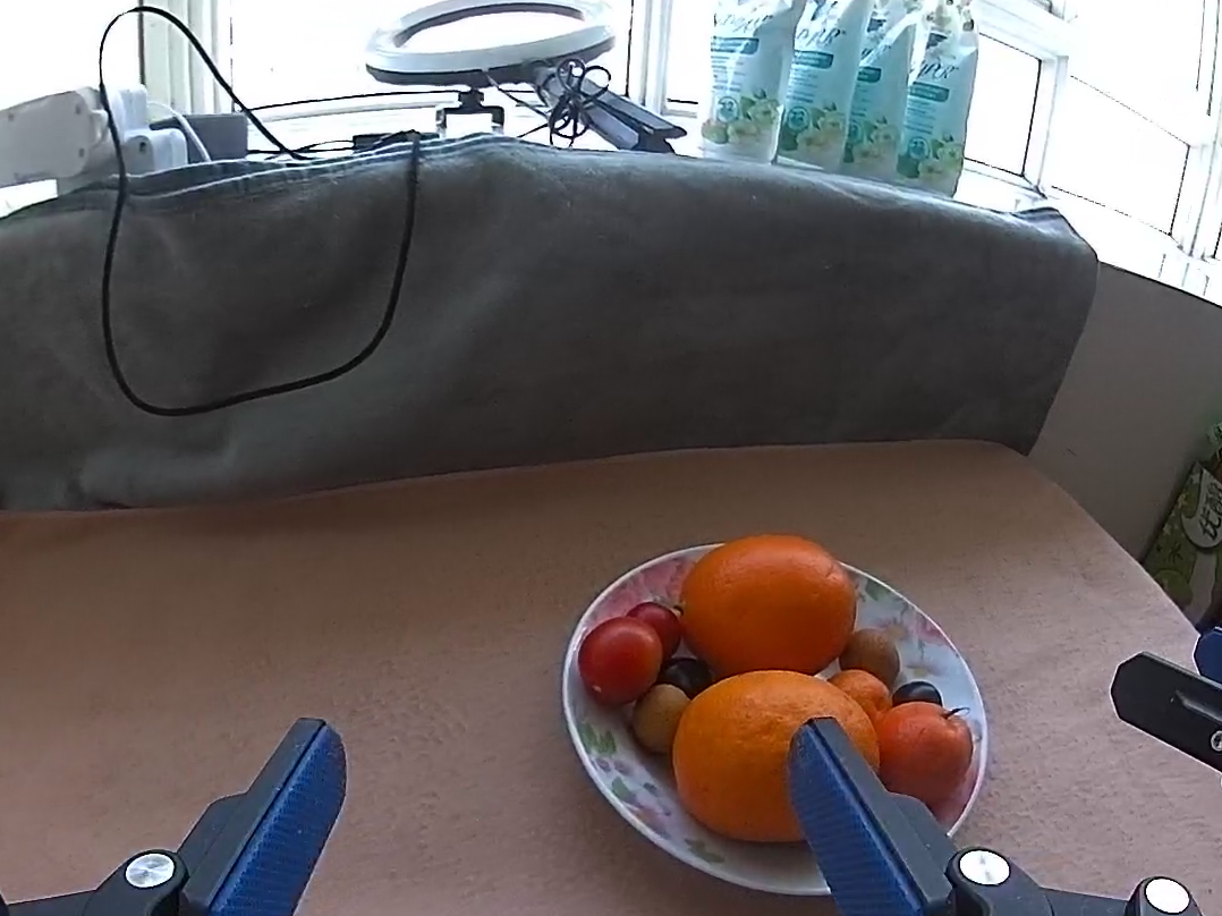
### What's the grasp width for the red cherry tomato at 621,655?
Best guess: 3.3 centimetres.

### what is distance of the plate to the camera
The camera is 24.1 centimetres from the plate.

